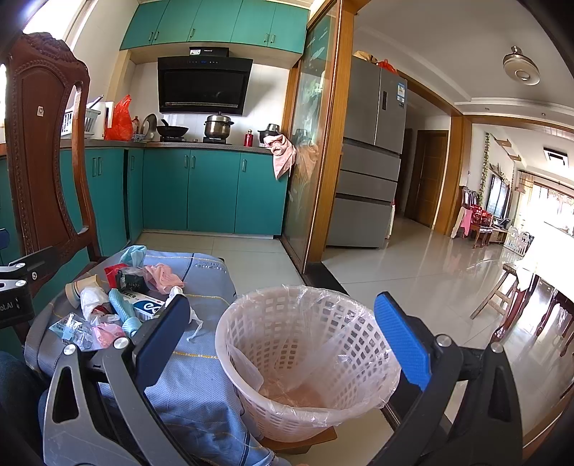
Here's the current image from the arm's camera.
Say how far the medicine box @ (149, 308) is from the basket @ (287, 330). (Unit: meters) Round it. About 0.3 metres apart.
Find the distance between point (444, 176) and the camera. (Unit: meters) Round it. It's roughly 3.4 metres from the lens.
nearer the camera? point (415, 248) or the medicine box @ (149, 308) Going with the medicine box @ (149, 308).
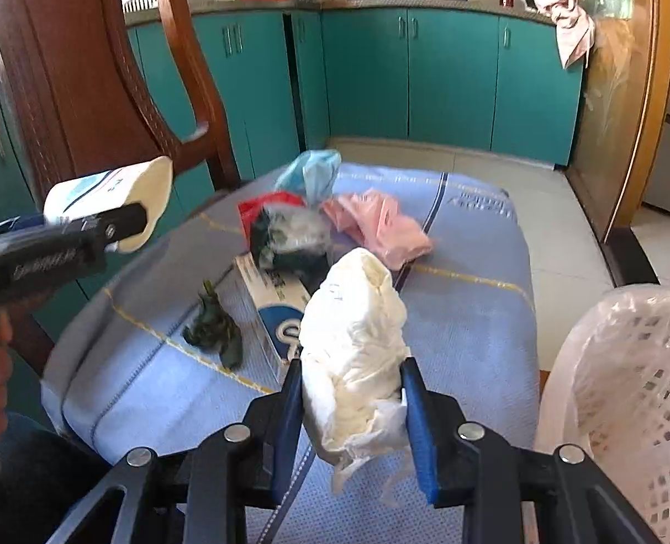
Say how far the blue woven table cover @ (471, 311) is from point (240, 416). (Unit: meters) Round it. About 0.2 metres apart.
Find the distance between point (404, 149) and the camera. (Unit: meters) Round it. It's roughly 1.6 metres from the lens.
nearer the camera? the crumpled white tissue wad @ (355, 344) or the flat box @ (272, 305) Going with the crumpled white tissue wad.
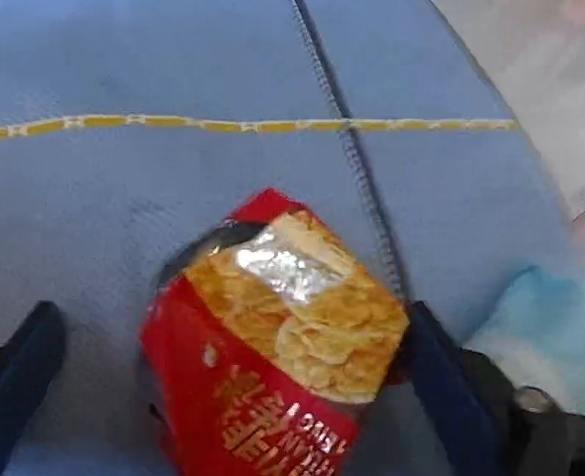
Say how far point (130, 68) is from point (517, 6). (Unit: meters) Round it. About 1.7 metres apart.
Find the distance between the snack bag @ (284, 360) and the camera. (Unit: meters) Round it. It's roughly 0.1 metres from the lens.
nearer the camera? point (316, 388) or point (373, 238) Going with point (316, 388).
